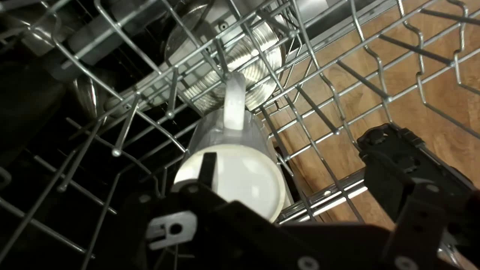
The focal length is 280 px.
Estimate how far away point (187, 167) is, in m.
0.19
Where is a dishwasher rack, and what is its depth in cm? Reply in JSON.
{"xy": [349, 186], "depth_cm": 30.4}
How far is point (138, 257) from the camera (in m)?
0.08
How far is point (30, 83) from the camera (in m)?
0.20
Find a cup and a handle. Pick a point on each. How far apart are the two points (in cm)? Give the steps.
Cup: pixel (230, 134), depth ~ 19.3 cm
Handle: pixel (234, 105), depth ~ 19.1 cm
Offset across the image ~ 2.0 cm
Depth offset = 19.3 - 19.1 = 0.2 cm
Distance = sqrt(offset across the image**2 + depth offset**2) = sqrt(2.0**2 + 0.2**2) = 2.0 cm
